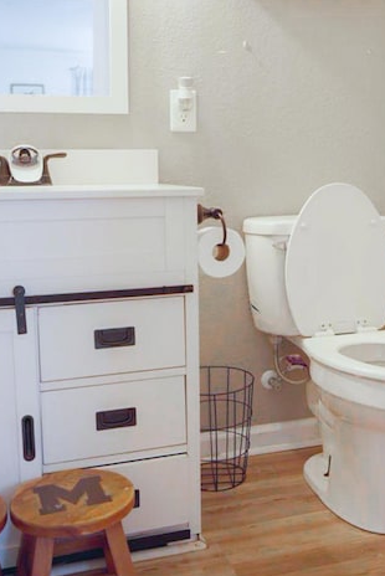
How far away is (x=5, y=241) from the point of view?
5.17 ft

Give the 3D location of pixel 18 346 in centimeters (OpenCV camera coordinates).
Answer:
(-42, 14, 162)

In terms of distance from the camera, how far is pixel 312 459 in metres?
2.21

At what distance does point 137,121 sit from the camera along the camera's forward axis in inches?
80.5

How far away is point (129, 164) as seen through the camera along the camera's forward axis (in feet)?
6.73

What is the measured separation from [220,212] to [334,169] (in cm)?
64

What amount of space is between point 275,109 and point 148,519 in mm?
1345

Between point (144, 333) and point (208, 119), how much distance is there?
31.9 inches

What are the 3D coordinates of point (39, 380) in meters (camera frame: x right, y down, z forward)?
(-0.37, 0.22, 1.65)

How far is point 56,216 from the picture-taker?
159cm

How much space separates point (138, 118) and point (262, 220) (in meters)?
0.52

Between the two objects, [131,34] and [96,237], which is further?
[131,34]

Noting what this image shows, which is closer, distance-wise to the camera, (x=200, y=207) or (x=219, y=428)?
(x=200, y=207)

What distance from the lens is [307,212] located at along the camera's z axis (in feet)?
6.47

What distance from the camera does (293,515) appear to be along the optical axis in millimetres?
1987

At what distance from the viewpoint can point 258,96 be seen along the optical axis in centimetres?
214

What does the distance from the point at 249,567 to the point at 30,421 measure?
2.25 feet

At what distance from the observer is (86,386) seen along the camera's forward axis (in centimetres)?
169

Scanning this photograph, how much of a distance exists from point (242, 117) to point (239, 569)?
1367mm

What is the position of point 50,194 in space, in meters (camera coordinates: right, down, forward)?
(-0.34, -0.23, 1.55)

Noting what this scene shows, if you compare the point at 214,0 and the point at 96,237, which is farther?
the point at 214,0
